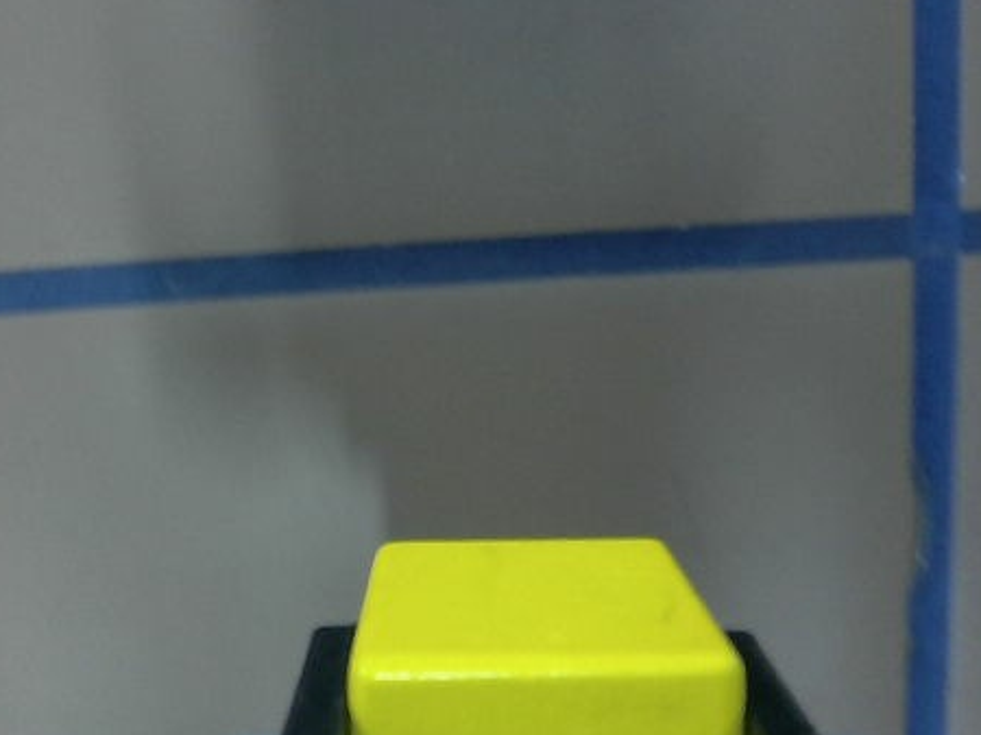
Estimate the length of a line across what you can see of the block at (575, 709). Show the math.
Actual span ≈ 5.0 cm
Edges: (349, 709), (742, 709)
Span in pixels = 742 - 349 = 393 px
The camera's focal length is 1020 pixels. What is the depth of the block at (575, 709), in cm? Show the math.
Distance = focal length × actual span / span in pixels = 1020 × 5.0 / 393 = 13.0 cm
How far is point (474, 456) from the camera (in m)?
0.237
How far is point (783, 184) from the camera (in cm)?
22.6
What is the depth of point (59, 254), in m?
0.231
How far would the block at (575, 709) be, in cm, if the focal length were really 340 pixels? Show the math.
Distance = focal length × actual span / span in pixels = 340 × 5.0 / 393 = 4.3 cm
